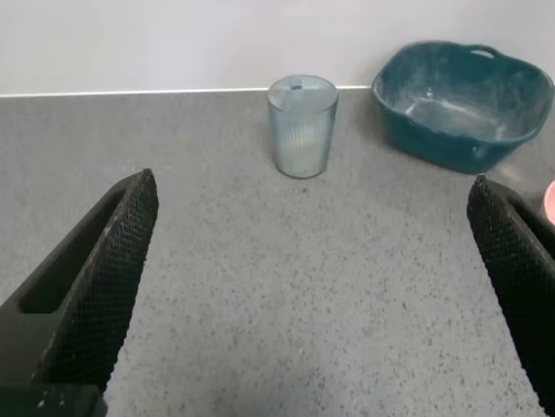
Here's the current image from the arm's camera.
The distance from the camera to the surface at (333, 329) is 40.9 centimeters.
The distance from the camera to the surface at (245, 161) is 57.8 centimeters.
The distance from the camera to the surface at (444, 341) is 39.9 centimeters.
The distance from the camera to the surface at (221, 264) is 46.4 centimeters.
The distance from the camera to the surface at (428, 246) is 47.3 centimeters.
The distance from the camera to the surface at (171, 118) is 65.0 centimeters.
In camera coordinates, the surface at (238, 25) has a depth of 62.4 centimeters.
